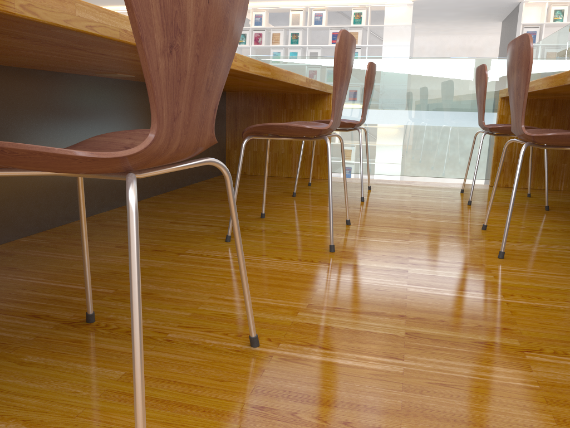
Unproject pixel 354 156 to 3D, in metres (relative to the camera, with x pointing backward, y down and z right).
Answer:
(-3.35, -0.39, 0.47)

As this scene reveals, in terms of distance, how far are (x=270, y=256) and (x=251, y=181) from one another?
1.61 meters

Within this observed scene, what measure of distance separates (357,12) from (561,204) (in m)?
7.00

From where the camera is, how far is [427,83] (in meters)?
3.18

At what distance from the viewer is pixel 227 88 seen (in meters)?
2.86

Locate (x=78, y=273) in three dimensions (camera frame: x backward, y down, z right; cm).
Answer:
(-133, 16, -55)

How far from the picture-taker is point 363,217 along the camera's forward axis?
2.15 meters

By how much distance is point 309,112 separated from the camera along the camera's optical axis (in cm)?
323

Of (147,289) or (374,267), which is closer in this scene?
(147,289)

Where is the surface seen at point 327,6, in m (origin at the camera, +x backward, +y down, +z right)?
(-8.73, -3.66, 0.75)

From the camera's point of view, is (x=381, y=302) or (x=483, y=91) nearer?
(x=381, y=302)

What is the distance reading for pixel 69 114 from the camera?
1847 millimetres

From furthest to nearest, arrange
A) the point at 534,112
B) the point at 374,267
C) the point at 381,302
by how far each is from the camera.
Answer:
the point at 534,112
the point at 374,267
the point at 381,302

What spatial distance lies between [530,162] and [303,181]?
1.32m

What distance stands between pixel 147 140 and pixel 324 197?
2070mm

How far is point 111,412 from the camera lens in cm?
73

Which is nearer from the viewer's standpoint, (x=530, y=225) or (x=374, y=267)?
(x=374, y=267)

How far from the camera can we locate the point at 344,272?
1400 mm

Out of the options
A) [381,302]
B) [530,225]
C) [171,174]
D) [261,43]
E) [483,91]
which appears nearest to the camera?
[381,302]

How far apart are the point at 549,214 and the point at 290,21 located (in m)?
7.62

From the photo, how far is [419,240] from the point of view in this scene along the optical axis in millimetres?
1775

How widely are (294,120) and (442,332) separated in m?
2.41

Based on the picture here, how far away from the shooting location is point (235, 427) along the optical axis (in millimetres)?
705
